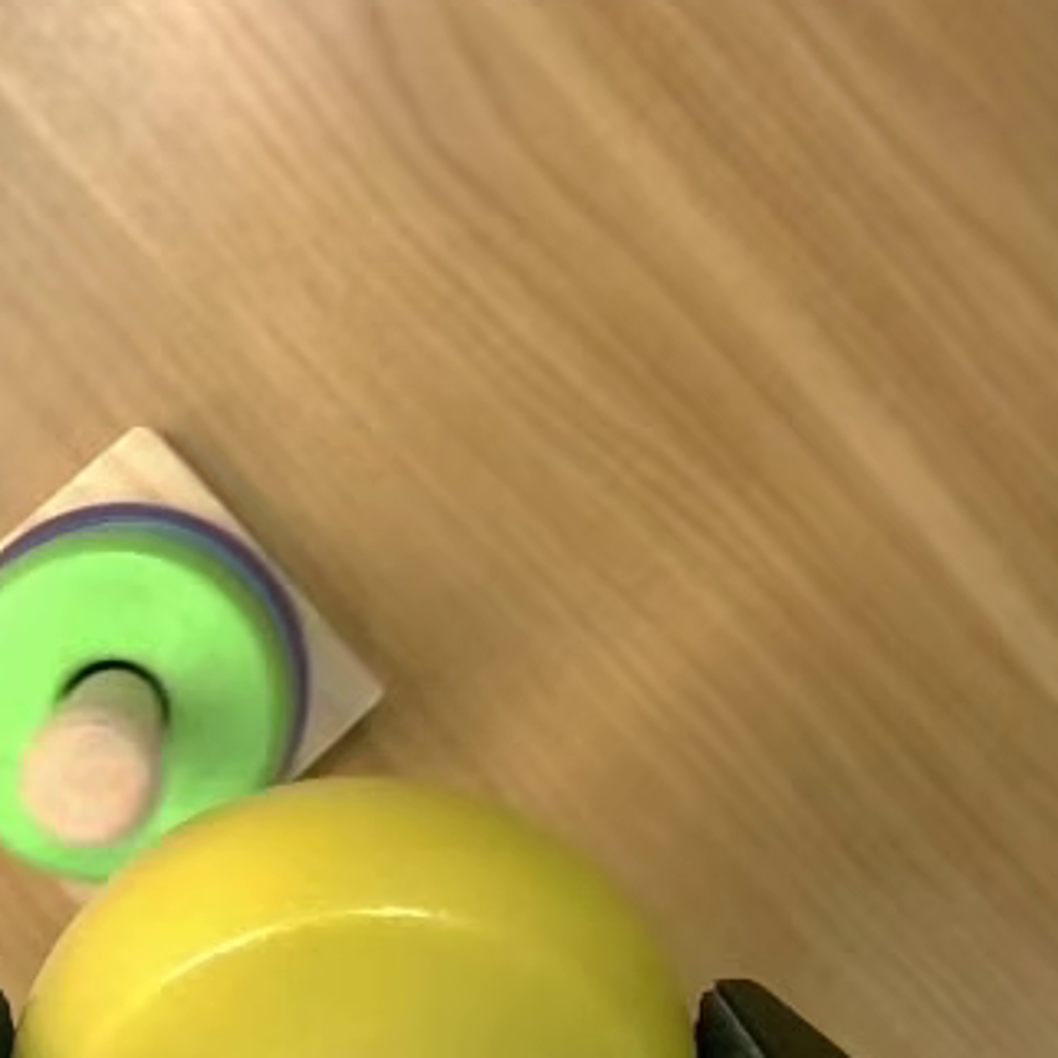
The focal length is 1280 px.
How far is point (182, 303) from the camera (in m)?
0.308
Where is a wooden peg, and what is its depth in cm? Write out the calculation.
Pixel: (100, 757)
Edge pixels: (46, 720), (157, 797)
Span in pixels = √((157 − 46)² + (797 − 720)²) = 135 px
Actual span ≈ 1.6 cm
Depth = focal length × actual span ÷ span in pixels = 1280 × 1.6 ÷ 135 = 15.2 cm
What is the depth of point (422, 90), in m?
0.316
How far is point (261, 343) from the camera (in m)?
0.311
